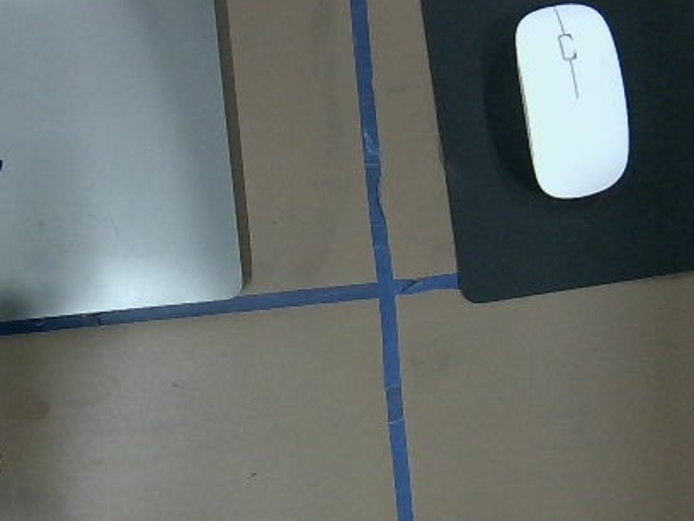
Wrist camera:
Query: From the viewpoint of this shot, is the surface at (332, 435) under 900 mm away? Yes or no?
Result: Yes.
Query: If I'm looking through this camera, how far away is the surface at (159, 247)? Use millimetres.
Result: 476
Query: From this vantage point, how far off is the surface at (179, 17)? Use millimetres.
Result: 471
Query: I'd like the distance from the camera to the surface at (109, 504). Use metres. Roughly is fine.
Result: 0.49
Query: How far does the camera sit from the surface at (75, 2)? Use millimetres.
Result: 467
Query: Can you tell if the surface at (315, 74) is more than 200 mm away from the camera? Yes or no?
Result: Yes.
